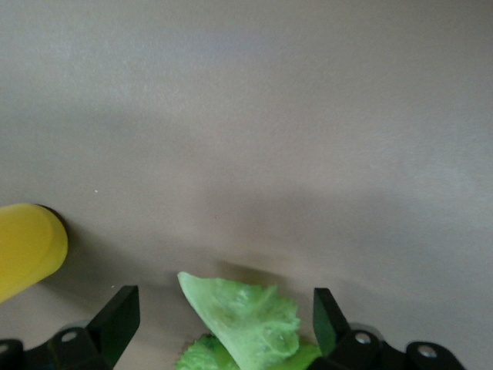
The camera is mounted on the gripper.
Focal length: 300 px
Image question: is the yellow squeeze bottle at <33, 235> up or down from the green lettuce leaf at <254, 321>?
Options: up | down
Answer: up
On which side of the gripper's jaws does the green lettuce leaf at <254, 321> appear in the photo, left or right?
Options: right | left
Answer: right
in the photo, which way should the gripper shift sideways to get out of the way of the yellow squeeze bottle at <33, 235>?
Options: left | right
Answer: right
